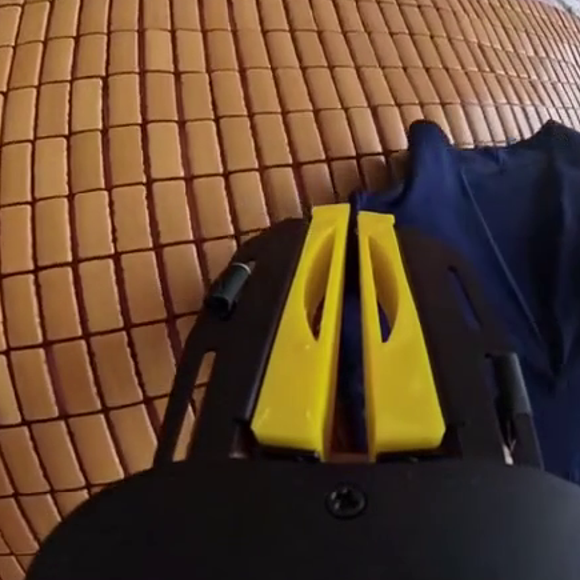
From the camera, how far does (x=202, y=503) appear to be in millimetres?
55

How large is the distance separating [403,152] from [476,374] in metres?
0.220

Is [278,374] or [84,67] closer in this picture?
[278,374]

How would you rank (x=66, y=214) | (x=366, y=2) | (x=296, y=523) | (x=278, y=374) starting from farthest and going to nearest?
(x=366, y=2), (x=66, y=214), (x=278, y=374), (x=296, y=523)

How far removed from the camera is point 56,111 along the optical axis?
188 mm

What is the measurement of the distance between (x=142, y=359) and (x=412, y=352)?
156 millimetres

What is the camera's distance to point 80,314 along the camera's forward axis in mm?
185

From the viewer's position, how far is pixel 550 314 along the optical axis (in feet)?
0.883

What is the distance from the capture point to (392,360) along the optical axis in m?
0.076

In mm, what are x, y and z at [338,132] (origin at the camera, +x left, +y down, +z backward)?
(-31, -106, -238)

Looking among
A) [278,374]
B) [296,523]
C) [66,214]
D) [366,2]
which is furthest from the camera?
[366,2]

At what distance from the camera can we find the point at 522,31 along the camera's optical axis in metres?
0.320

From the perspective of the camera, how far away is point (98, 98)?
19.6 cm

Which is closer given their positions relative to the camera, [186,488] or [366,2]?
[186,488]

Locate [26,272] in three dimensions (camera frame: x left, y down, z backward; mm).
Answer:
(142, -2, -179)

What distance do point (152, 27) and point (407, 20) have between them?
8.79 inches

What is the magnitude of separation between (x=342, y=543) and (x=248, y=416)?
29mm

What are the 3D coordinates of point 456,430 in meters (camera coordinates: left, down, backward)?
(-0.029, 0.027, -0.063)

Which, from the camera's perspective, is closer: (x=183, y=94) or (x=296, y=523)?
(x=296, y=523)

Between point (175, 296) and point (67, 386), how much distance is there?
0.076 meters

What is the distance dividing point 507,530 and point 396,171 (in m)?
0.242

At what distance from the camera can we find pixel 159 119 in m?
0.206

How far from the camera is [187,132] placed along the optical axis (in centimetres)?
21.1
